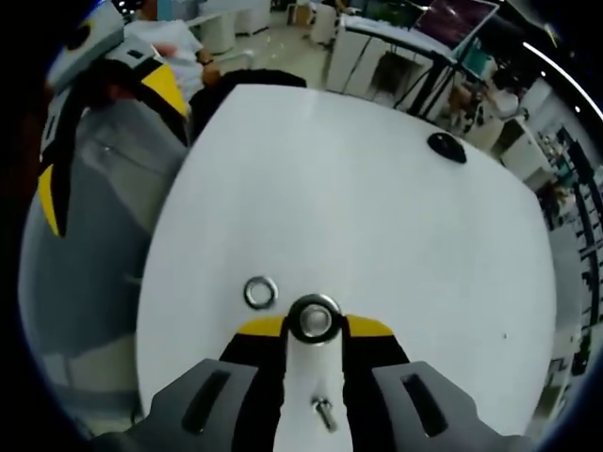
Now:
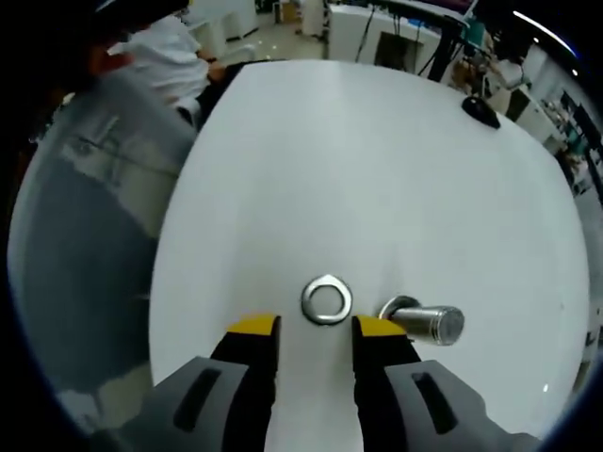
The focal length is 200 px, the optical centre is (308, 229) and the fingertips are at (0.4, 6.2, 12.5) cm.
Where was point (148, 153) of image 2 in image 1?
[146, 154]
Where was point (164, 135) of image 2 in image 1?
[161, 144]
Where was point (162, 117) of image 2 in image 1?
[162, 129]
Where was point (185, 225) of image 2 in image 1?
[174, 227]
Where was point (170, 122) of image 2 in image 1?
[167, 136]
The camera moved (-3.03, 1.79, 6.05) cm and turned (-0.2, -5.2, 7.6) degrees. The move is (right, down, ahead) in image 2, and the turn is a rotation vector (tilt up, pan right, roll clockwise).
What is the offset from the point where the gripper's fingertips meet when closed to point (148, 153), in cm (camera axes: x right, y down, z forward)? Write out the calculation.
Match in image 1: (146, 154)
Lens distortion: too large to triangulate
Depth ≈ 16.5 cm
Right of the camera ≈ -18.8 cm
Down from the camera ≈ -9.0 cm
From the fingertips = (right, down, depth) − fingertips = (-18.8, -9.0, 16.5) − (0.4, 6.2, 12.5) = (-19.2, -15.2, 4.0) cm
Would closing now pinch that exact spot? no
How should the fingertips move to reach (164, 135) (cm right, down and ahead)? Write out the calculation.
Match in image 1: (161, 144)
Lens distortion: too large to triangulate
Depth ≈ 17.4 cm
Right of the camera ≈ -17.4 cm
Down from the camera ≈ -11.4 cm
From the fingertips = (right, down, depth) − fingertips = (-17.4, -11.4, 17.4) − (0.4, 6.2, 12.5) = (-17.8, -17.6, 4.9) cm
Would closing now pinch that exact spot? no
